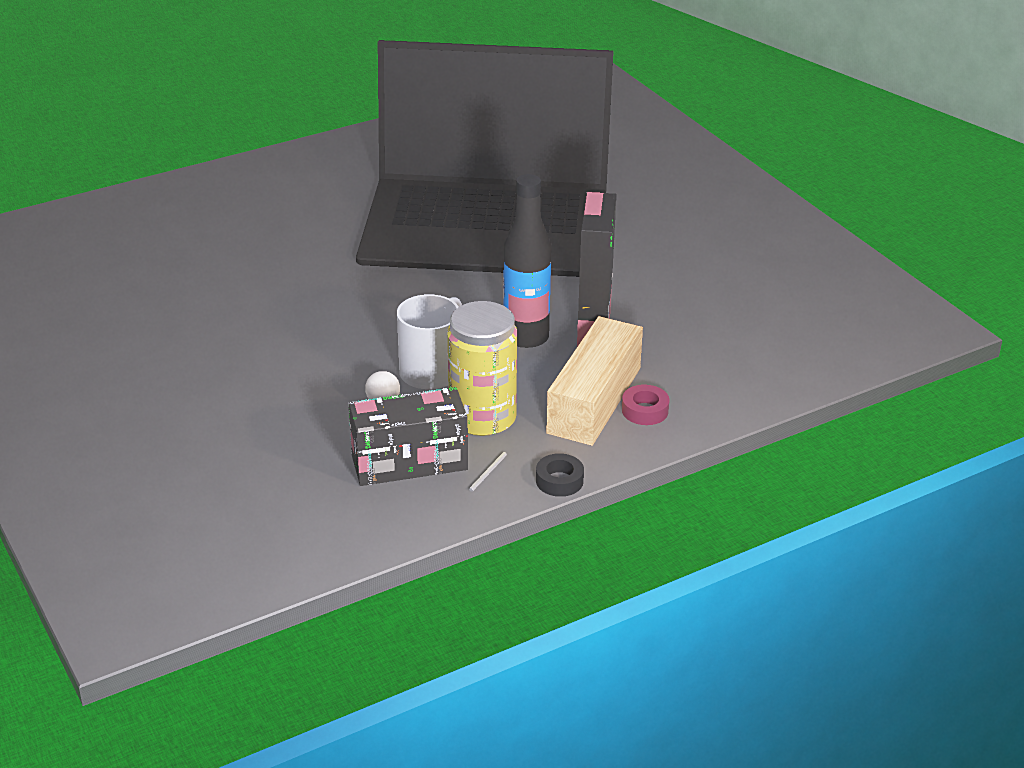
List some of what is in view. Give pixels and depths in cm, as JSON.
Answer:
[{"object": "box", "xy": [408, 436], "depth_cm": 190.5}]

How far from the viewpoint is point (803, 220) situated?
7.940 feet

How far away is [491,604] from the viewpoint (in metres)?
3.116

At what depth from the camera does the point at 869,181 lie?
4407mm

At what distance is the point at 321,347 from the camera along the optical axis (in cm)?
215.5

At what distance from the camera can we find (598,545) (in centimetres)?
325.0

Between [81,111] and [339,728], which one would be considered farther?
[81,111]

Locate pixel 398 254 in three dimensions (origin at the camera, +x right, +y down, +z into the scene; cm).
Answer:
(-15.8, -18.0, 231.5)

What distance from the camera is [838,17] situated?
4845 millimetres

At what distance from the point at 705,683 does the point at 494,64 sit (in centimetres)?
112.7

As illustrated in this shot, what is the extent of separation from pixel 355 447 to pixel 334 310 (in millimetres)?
353

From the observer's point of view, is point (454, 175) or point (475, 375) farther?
point (454, 175)

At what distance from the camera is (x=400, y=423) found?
189.7cm

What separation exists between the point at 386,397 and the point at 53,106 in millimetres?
3114

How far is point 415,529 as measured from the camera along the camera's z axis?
1.872 m

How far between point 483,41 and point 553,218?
2.808m

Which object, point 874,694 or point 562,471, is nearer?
point 874,694

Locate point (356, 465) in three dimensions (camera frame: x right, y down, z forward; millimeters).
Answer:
(-181, 95, 1937)
